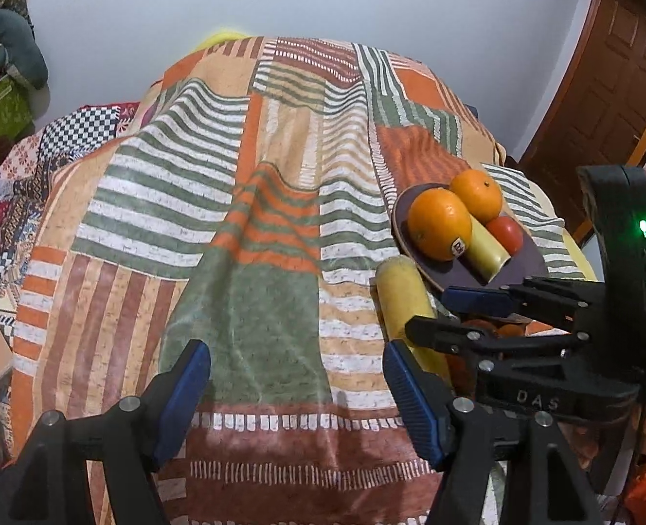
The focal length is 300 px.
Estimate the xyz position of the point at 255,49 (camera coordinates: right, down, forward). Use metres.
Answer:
(-0.109, -0.375, 0.419)

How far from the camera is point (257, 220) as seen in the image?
239mm

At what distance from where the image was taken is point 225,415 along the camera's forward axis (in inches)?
5.75

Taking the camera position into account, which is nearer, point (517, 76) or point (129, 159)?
point (129, 159)

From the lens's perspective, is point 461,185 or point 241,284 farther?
point 461,185

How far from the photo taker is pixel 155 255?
205 millimetres

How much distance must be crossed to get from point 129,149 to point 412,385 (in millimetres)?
274

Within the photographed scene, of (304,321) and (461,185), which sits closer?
(304,321)

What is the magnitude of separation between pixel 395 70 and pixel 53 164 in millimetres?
828

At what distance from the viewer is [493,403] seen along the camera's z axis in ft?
0.328

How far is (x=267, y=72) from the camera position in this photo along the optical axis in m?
0.396

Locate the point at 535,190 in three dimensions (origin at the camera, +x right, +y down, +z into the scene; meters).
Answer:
(0.416, -0.139, 0.460)

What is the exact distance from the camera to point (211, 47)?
17.60 inches

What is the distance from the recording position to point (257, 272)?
205 mm

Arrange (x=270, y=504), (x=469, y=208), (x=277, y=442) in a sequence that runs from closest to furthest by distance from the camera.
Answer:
(x=270, y=504)
(x=277, y=442)
(x=469, y=208)

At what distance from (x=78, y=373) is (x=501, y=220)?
38.7cm

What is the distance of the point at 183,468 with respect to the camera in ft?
0.394

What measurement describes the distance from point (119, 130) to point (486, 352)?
0.784m

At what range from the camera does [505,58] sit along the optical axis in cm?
122.8

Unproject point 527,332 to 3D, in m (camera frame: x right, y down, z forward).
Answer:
(0.196, 0.064, 0.230)

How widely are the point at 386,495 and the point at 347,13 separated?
1.477 m

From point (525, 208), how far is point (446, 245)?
27.9cm

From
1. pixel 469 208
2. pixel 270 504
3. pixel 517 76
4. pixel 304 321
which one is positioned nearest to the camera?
pixel 270 504
